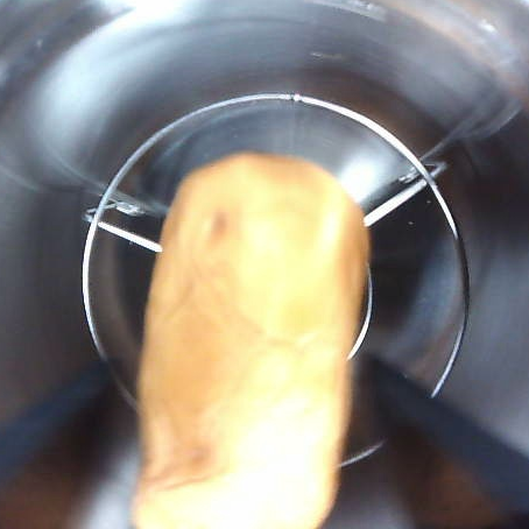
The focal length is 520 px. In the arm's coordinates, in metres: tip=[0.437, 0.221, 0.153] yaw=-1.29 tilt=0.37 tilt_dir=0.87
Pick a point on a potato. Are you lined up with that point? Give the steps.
Potato: pixel (251, 355)
Where the gripper would land: (243, 373)
Error right in the image ~ 0.006 m
Error up in the image ~ 0.012 m
Image right, in the arm's axes = (cos(yaw), sin(yaw)) = (cos(-1.29), sin(-1.29)) = (0.277, -0.961)
Image up, in the arm's axes = (-sin(yaw), cos(yaw)) = (0.961, 0.277)
Move = error right * image right + error up * image up = 0.006 * (0.277, -0.961) + 0.012 * (0.961, 0.277) = (0.013, -0.002) m
Goal = tip + move = (0.437, 0.221) + (0.013, -0.002) = (0.450, 0.219) m
Length of the move = sqrt(0.013**2 + (-0.002)**2) = 0.013 m
Lined up (within 0.02 m)? 0.013 < 0.02, so yes
